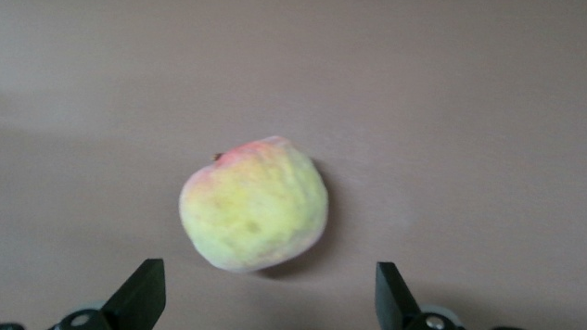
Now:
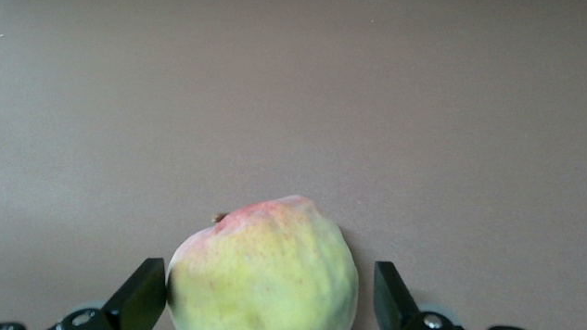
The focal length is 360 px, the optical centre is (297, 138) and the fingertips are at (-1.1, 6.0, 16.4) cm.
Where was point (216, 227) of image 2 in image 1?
[216, 164]
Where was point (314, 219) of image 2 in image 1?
[291, 152]
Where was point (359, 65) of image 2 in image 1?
[323, 19]
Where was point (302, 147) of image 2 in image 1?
[278, 96]
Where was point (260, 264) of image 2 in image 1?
[252, 187]
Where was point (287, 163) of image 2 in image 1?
[266, 110]
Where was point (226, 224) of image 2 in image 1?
[224, 161]
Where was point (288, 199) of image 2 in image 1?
[270, 139]
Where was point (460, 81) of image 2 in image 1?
[408, 30]
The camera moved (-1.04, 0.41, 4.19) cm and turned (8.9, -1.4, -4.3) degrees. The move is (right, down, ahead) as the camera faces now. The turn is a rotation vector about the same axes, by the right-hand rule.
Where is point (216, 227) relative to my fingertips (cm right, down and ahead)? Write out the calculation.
Match in image 1: (216, 164)
Lens distortion: small, but the shift is too small to rely on once the turn is undone
Depth by eye ≈ 14.9 cm
Right of the camera = (x - centre x) × depth / focal length = (216 - 297) × 14.9 / 360 = -3.4 cm
Down from the camera = (y - centre y) × depth / focal length = (227 - 138) × 14.9 / 360 = 3.7 cm
Offset = (right, down, depth) - fingertips = (-3.4, 3.7, 14.9) - (-1.1, 6.0, 16.4) = (-2.3, -2.3, -1.5) cm
If I closed now, would that point be between the fingertips? no
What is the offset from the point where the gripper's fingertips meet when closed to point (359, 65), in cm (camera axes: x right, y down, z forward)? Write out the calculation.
Match in image 1: (323, 19)
Lens distortion: small
Without the rotation = (323, 19) rotated by (-8.9, 1.4, 4.3) degrees = (337, 81)
Shift in x = 337 - 359 = -22 px
Pixels from centre = 337 - 297 = 40 px
Depth = (focal length × move right - pixels from centre × move ahead) / shift = (360 × (-1.04) - 40 × 4.19) / (-22) = (-374.4 - 167.6) / (-22) = -542 / (-22) = 24.6 cm
Right of the camera = (x - centre x) × depth / focal length = (359 - 297) × 24.6 / 360 = 4.2 cm
Down from the camera = (y - centre y) × depth / focal length = (65 - 138) × 24.6 / 360 = -5.0 cm
Offset = (right, down, depth) - fingertips = (4.2, -5.0, 24.6) - (-1.1, 6.0, 16.4) = (5.3, -11.0, 8.2) cm
If I closed now, would that point be between the fingertips? no
